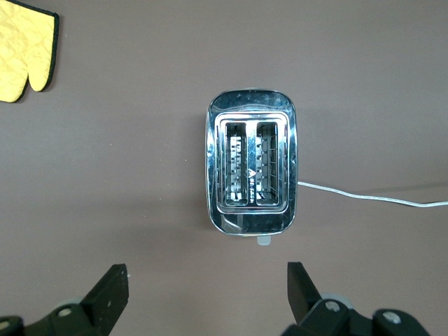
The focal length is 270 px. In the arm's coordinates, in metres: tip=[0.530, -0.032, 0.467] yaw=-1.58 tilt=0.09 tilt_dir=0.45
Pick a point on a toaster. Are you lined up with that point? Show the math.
Toaster: pixel (252, 172)
Going straight down, the gripper lands at: (225, 197)
Error right in the picture: about 0.047 m
Error up in the picture: about 0.042 m
Picture right, in the arm's axes = (cos(yaw), sin(yaw)) = (cos(-1.58), sin(-1.58)) = (-0.009, -1.000)
Picture up, in the arm's axes = (-sin(yaw), cos(yaw)) = (1.000, -0.009)
Move = error right * picture right + error up * picture up = 0.047 * (-0.009, -1.000) + 0.042 * (1.000, -0.009) = (0.042, -0.047) m
New position = tip + move = (0.530, -0.032) + (0.042, -0.047) = (0.572, -0.079) m
Length of the move = sqrt(0.042^2 + (-0.047)^2) = 0.063 m
Lined up (within 0.02 m)? 0.063 >= 0.02, so no
